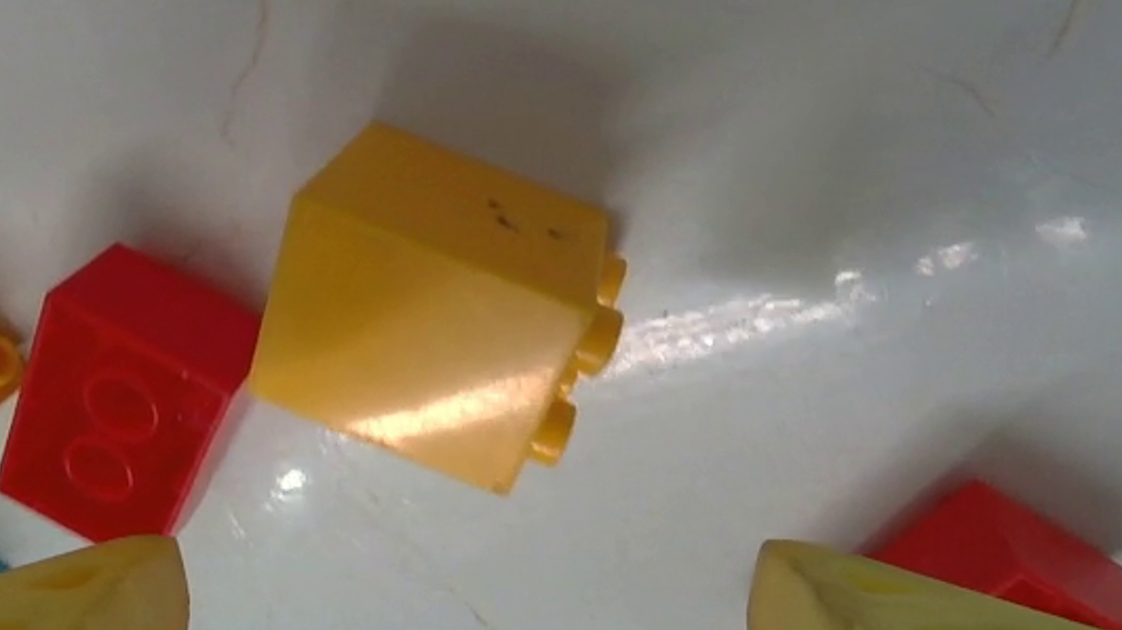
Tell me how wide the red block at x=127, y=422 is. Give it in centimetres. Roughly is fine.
It measures about 3 cm.
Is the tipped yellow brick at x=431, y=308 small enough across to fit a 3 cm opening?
nope
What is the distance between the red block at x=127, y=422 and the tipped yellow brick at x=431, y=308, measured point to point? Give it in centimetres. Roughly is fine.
Somewhere around 6 cm.
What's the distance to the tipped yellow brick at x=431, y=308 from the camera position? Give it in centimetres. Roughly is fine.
About 10 cm from the camera.
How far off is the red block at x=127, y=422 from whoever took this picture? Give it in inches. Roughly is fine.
That's 5 in.
